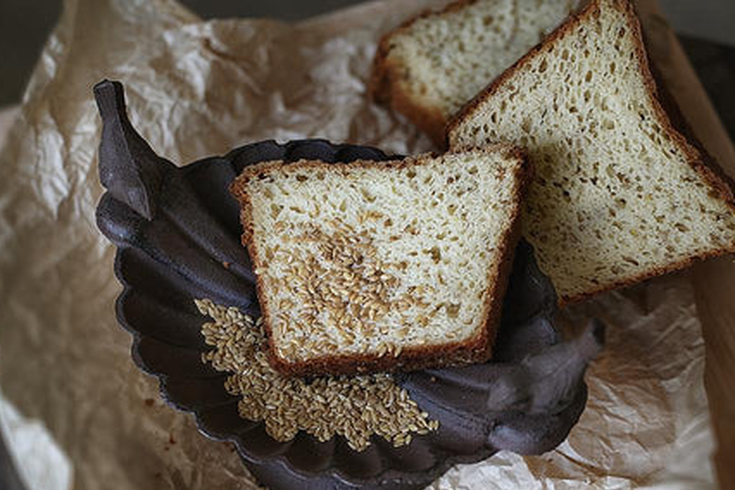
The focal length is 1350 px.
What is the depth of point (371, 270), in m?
0.467
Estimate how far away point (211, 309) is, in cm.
48.1
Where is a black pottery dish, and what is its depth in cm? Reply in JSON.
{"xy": [219, 268], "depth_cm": 48.4}
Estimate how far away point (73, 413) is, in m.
0.478
